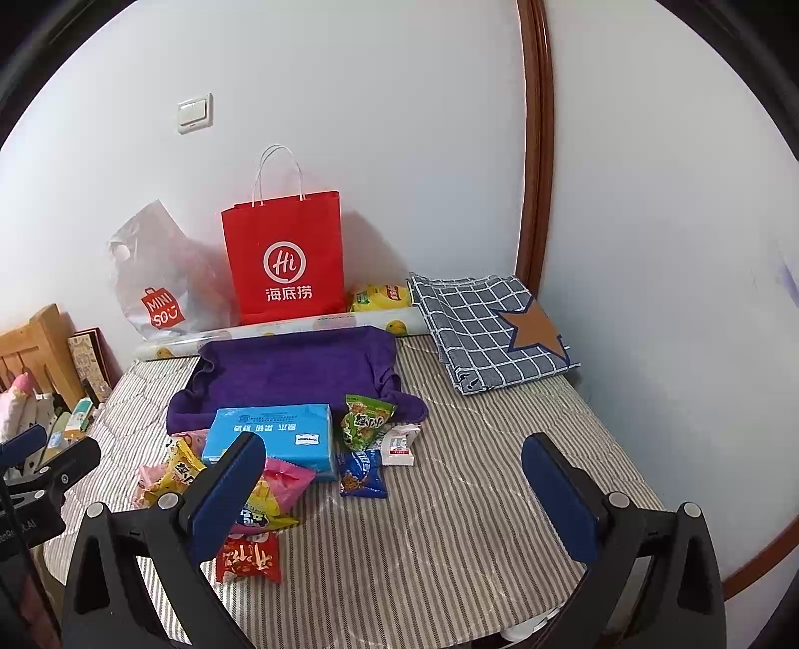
| the green packet at (366, 422) vs the folded checked cloth closest | the green packet |
| object width the dark blue packet at (363, 475) | 0.05 m |
| range to the dark blue packet at (363, 475) | 0.33 m |
| the folded checked cloth at (492, 330) → the dark blue packet at (363, 475) length | 0.37 m |
